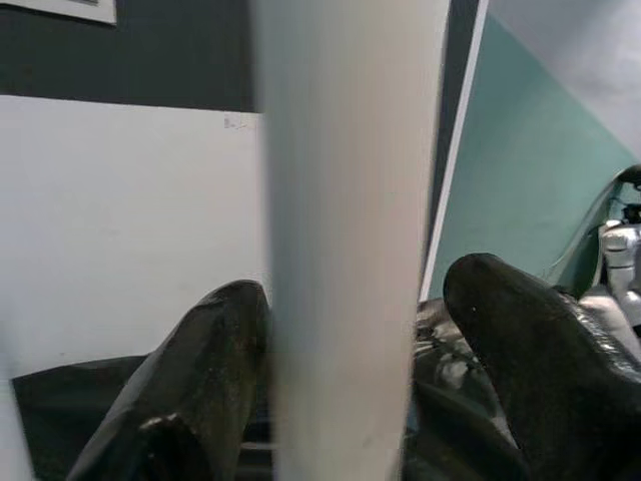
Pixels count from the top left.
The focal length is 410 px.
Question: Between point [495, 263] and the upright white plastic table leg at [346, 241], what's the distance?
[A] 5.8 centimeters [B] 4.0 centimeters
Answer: [B]

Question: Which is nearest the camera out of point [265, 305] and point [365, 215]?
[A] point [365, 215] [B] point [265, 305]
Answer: [A]

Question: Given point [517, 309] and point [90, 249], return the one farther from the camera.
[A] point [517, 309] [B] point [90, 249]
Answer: [B]

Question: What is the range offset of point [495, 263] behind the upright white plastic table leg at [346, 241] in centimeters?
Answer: 2.1 centimeters

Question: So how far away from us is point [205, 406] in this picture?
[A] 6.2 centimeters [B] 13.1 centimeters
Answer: [A]

